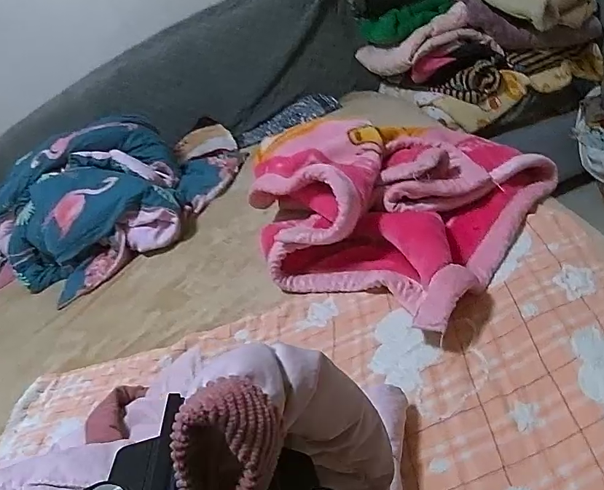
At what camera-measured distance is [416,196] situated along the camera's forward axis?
0.66 meters

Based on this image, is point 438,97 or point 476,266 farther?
point 438,97

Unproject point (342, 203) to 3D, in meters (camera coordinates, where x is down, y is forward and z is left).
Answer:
(-0.059, 0.629, -0.057)

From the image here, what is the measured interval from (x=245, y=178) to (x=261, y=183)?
0.58 meters

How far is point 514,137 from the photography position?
4.379 ft

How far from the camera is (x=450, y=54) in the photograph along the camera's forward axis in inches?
52.82

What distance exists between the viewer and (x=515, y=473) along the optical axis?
1.013 ft

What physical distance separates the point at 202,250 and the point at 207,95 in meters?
1.07

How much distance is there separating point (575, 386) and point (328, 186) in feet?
1.51

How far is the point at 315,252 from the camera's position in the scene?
70.7 centimetres

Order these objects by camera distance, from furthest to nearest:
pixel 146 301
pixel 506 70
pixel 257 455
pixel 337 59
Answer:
pixel 337 59, pixel 506 70, pixel 146 301, pixel 257 455

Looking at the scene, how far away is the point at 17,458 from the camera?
0.55 meters

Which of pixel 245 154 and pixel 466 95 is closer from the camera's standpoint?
pixel 466 95

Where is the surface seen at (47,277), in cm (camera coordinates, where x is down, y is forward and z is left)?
(9.4, 134.4, 85.8)

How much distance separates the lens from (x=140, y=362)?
681mm

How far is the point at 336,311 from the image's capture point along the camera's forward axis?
61.8cm

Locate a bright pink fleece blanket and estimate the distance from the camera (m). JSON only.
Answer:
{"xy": [393, 202], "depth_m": 0.662}

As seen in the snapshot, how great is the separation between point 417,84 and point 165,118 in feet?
3.50
